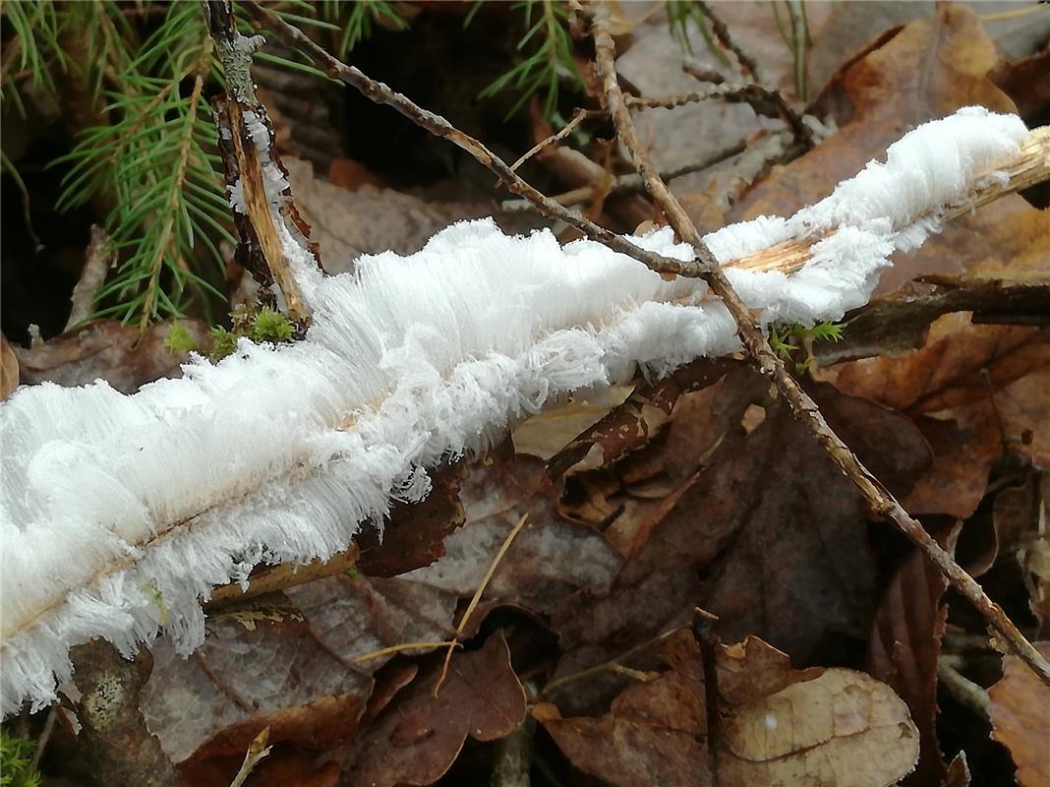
Operator: How wide is the brown twig fragment near (626, 182), so I know how far to open the claw? [metres]
Robot: 0.003 metres
Operator: i need the depth for the brown twig fragment near (626, 182)
[metres]
Robot: 0.290 metres
